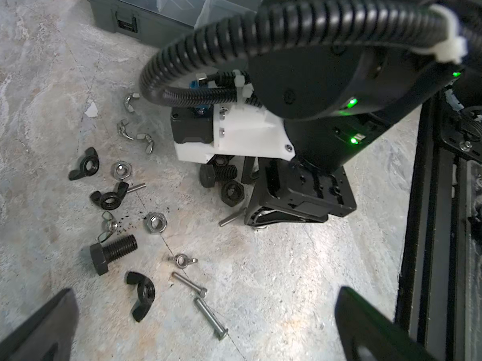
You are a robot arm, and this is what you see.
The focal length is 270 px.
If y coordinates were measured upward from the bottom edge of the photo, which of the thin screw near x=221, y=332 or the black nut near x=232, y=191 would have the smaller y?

The thin screw

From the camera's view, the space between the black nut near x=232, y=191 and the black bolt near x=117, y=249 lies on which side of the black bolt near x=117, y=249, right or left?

Right

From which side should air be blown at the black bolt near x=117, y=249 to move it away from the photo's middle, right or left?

Right

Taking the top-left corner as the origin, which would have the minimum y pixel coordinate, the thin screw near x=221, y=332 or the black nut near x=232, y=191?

The black nut

